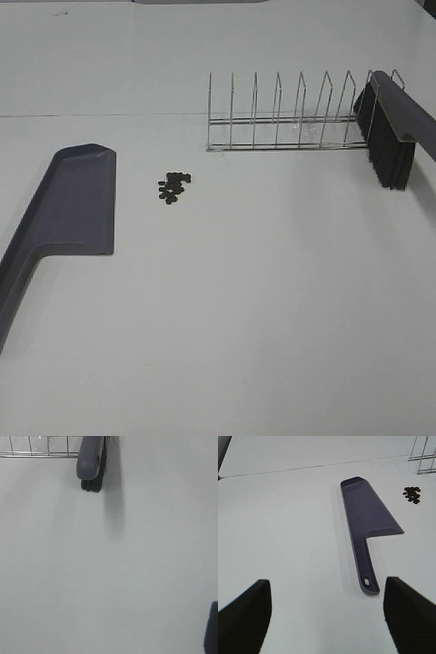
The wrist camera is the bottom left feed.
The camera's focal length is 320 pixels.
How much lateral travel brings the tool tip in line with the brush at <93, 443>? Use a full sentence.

To be in line with the brush at <93, 443>, the fingertips should slide 3.0 centimeters to the right.

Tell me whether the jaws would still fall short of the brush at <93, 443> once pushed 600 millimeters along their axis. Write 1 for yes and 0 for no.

0

